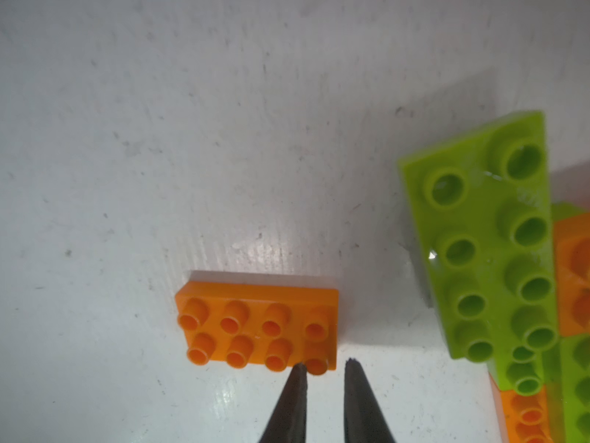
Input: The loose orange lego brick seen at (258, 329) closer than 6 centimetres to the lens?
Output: no
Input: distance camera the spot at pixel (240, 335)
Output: roughly 10.1 centimetres
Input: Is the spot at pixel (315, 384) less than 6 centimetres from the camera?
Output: no
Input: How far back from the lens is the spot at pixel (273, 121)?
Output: roughly 8.0 centimetres
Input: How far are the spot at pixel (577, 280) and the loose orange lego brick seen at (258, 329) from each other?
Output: roughly 10.2 centimetres
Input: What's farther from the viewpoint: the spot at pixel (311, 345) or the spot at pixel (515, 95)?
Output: the spot at pixel (311, 345)
